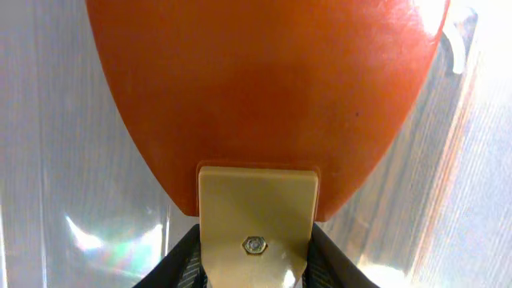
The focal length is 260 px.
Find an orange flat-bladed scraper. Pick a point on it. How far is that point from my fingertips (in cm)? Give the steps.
Where the fingertips would meet: at (254, 236), depth ≈ 9.5 cm
Orange flat-bladed scraper: at (264, 95), depth ≈ 7.2 cm
Forward = object depth - fingertip depth = 7.2 - 9.5 = -2.3 cm
Right of the fingertips ≈ 0.3 cm
Down from the fingertips ≈ -4.7 cm
Straight-line distance = sqrt(forward^2 + right^2 + down^2) = sqrt((-2.3)^2 + 0.3^2 + (-4.7)^2) = 5.2 cm
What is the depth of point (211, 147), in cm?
7.6
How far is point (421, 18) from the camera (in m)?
0.07
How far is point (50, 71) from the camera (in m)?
0.17
